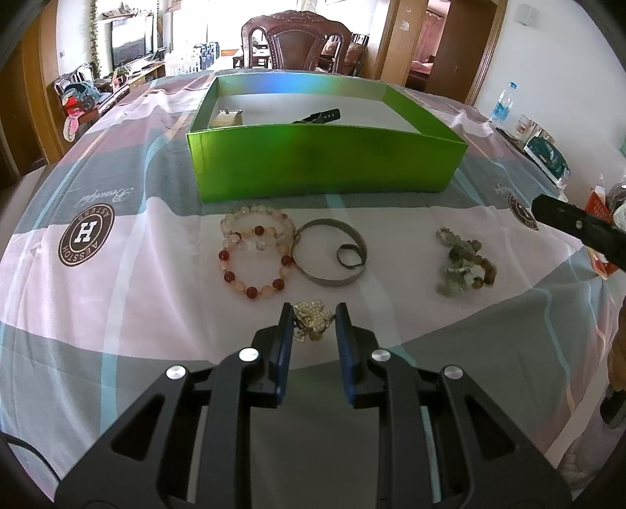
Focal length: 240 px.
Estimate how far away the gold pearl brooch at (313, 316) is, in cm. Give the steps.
Actual size ~ 2.2 cm
Edges: (313, 301), (315, 342)
Apparent size = sqrt((315 - 313)**2 + (342 - 301)**2) = 41 px
Distance = focal length * actual size / apparent size = 240 * 2.2 / 41 = 12.9 cm
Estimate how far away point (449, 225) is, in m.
0.23
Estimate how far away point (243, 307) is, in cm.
14.9
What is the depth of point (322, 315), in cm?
11.9
